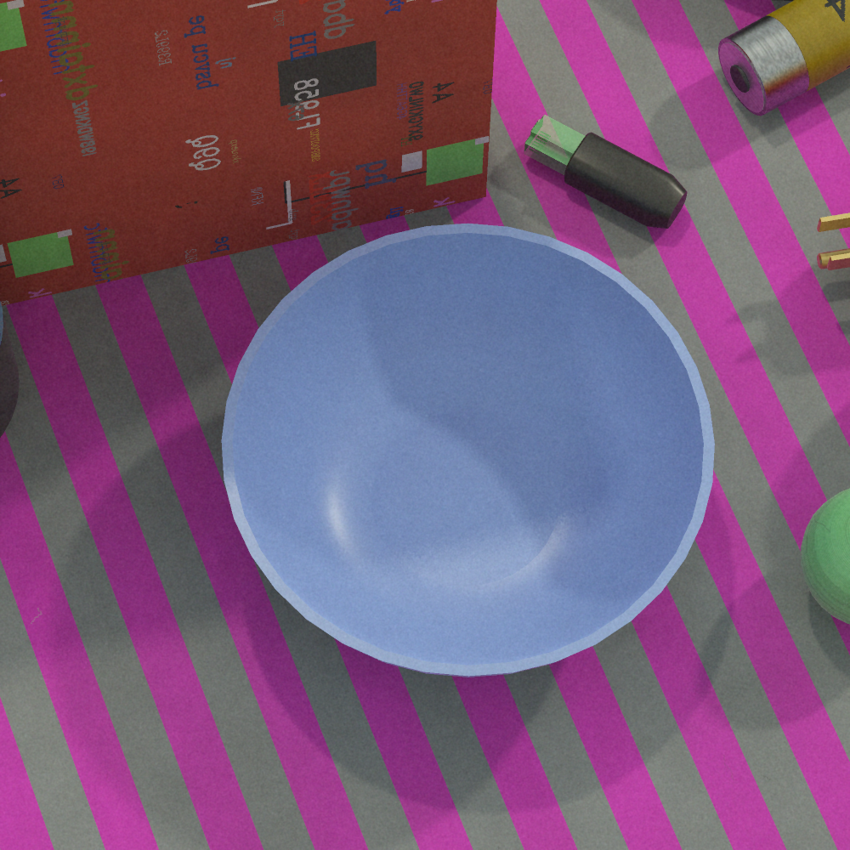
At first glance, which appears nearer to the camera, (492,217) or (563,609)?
(563,609)

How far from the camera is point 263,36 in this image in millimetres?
800

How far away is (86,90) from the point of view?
80.2 centimetres

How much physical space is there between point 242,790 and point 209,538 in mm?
75

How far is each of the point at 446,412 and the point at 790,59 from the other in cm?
14.9

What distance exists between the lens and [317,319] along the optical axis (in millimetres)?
863

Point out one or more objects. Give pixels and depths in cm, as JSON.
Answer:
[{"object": "plug", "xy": [608, 172], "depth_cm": 90.4}, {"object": "battery", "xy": [786, 53], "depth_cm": 90.8}]

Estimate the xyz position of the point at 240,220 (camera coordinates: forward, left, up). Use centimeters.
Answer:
(88.9, 5.4, 6.0)

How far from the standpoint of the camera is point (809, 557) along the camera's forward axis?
2.759 feet

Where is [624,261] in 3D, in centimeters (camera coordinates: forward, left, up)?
(90.7, -5.9, 4.9)

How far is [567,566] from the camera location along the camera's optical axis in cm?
86.3

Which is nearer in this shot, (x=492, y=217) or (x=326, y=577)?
(x=326, y=577)

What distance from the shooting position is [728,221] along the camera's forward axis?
91.3 centimetres

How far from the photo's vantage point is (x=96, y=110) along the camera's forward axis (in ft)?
2.663

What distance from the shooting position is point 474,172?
35.40 inches

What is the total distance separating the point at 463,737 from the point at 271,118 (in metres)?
0.179

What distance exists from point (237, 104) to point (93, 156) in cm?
4.3
